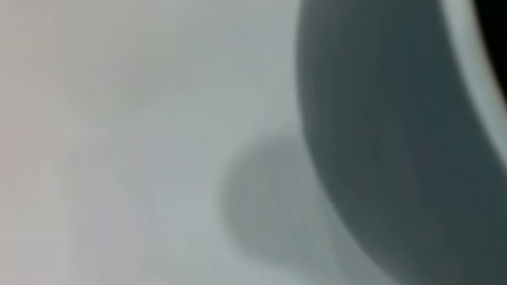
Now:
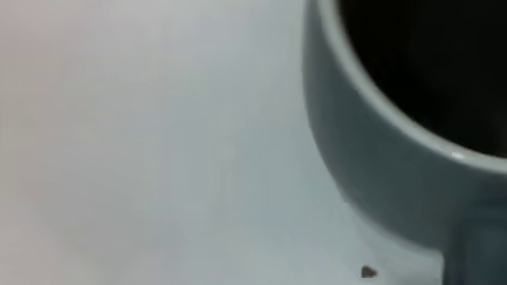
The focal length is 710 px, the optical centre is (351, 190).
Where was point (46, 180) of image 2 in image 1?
out of view
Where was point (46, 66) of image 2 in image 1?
out of view
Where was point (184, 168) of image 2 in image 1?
out of view
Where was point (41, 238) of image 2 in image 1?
out of view
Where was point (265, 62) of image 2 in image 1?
out of view
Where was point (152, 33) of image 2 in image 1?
out of view
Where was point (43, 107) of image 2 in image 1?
out of view
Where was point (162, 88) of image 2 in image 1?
out of view
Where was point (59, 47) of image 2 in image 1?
out of view
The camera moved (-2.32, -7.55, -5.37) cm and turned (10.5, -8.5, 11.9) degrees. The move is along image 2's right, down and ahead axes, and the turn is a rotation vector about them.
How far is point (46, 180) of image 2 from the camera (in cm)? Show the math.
In image 1: out of view, so can't triangulate
Estimated depth ≈ 24.8 cm
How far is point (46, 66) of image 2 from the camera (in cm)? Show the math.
In image 1: out of view, so can't triangulate
Estimated depth ≈ 25.9 cm
